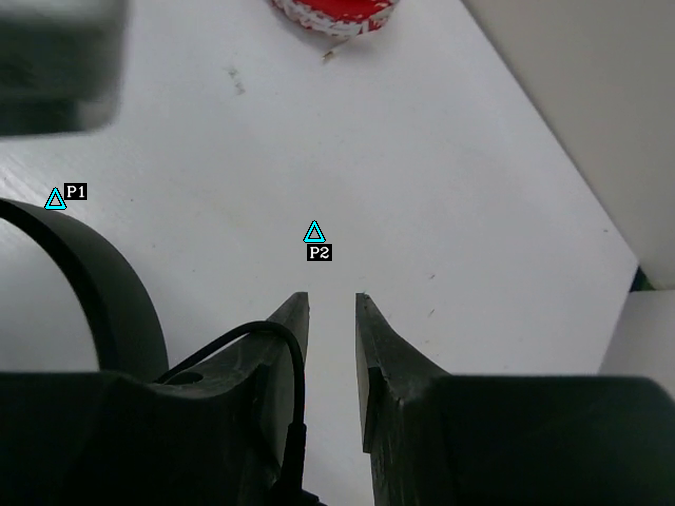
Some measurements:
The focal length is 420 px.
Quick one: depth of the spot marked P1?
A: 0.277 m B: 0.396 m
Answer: A
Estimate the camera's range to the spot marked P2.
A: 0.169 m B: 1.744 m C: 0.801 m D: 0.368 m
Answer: D
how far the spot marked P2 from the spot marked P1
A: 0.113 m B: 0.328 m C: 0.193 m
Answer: C
